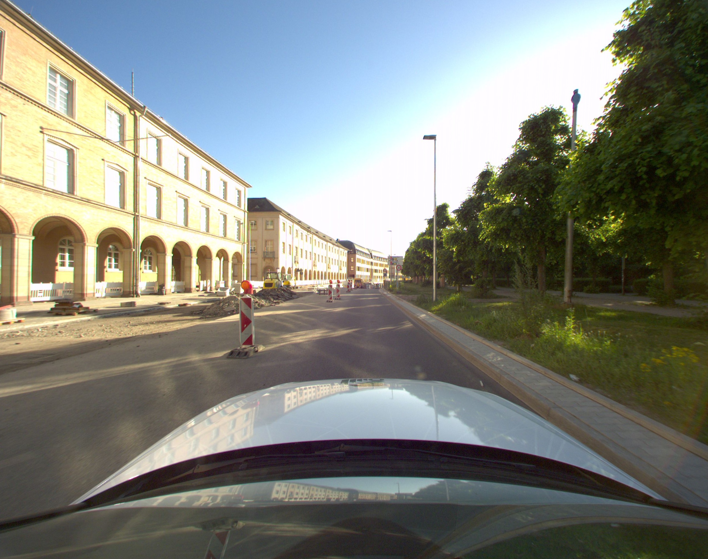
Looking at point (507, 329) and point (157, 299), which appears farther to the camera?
point (157, 299)

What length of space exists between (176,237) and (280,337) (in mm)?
21636

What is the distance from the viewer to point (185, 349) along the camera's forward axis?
5878 millimetres

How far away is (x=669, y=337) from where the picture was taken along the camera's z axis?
5878mm

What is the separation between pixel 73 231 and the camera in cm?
1541

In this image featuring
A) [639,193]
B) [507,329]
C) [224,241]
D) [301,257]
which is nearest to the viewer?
[507,329]

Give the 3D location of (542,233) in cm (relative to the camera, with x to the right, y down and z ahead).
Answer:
(913, -217, 1319)

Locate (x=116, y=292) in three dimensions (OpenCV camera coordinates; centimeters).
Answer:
(-1699, 100, 1855)

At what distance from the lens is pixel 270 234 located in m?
46.9

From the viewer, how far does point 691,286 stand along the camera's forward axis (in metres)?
22.8

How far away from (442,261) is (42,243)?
99.4 ft

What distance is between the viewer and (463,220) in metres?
20.9

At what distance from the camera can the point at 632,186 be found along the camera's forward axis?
6848 millimetres

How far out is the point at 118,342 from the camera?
7313mm

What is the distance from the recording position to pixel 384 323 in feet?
30.1

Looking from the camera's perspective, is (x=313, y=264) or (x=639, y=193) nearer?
(x=639, y=193)

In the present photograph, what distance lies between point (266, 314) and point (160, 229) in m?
16.1

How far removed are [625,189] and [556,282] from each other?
4172 cm

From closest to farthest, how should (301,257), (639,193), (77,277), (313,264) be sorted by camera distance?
1. (639,193)
2. (77,277)
3. (301,257)
4. (313,264)

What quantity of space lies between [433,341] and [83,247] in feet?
67.0

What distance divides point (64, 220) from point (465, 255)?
87.1ft

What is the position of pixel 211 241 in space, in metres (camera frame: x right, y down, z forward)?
(-15.45, -3.73, 27.66)
